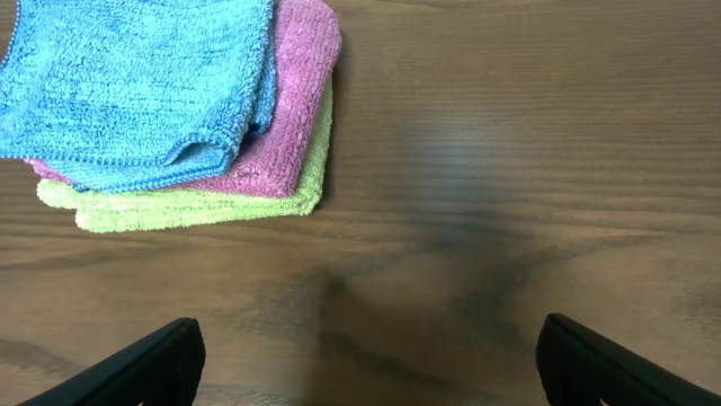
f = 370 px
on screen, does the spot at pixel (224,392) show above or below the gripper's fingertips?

below

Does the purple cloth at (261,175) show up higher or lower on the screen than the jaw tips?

higher

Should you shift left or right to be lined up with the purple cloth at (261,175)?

left

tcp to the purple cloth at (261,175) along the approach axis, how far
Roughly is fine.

9 cm

